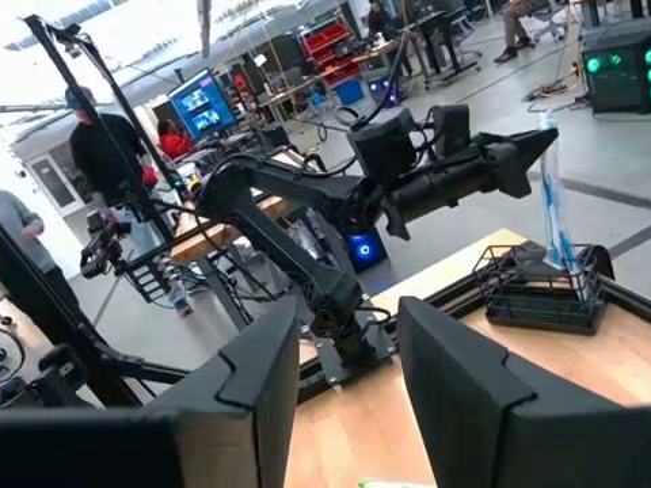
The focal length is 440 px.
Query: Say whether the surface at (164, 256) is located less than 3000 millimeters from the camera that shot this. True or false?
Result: True.
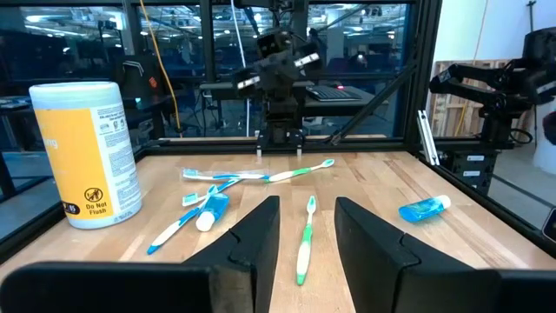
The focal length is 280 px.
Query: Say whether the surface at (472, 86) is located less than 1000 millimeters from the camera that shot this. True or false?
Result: True.
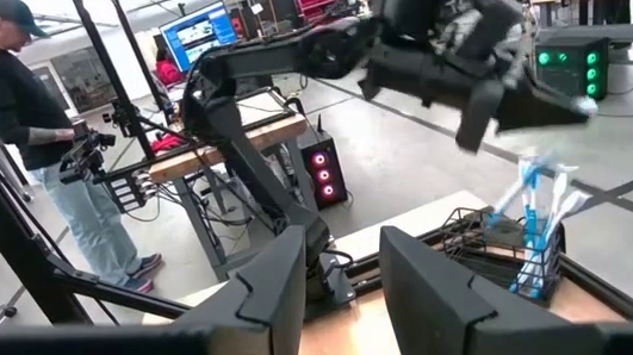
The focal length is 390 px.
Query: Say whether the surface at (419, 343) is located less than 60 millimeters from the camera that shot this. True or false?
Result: False.
